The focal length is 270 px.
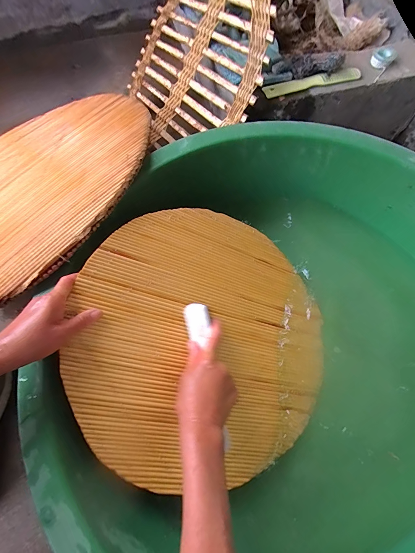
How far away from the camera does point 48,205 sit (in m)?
0.457

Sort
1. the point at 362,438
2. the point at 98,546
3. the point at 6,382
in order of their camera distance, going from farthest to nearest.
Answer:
1. the point at 6,382
2. the point at 362,438
3. the point at 98,546

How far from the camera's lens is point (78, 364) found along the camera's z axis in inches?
13.85

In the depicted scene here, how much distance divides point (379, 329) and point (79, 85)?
113.2 cm

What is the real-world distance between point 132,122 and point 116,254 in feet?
0.990

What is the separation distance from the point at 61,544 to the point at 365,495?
1.294 ft

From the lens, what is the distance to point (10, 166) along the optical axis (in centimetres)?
59.7

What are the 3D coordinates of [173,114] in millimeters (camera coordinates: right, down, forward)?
(-84, -402, 673)

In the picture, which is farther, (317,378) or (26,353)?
(317,378)

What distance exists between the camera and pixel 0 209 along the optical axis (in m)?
0.496

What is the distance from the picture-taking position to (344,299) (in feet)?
1.747

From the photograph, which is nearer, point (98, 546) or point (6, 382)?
point (98, 546)

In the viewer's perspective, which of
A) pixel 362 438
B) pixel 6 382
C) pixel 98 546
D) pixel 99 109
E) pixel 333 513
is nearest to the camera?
pixel 98 546

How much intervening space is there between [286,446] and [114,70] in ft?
3.876

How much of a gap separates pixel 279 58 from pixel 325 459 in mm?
736

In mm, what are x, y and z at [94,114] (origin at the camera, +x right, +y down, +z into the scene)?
(-260, -373, 625)

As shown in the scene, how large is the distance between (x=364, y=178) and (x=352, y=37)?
412mm

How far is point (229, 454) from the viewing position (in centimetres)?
40.1

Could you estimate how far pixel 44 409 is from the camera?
0.333 metres

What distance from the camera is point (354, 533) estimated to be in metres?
0.369

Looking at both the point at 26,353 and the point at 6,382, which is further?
the point at 6,382

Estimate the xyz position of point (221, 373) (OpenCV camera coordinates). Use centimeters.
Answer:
(1.9, 13.0, 36.1)

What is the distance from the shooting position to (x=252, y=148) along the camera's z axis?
528 millimetres
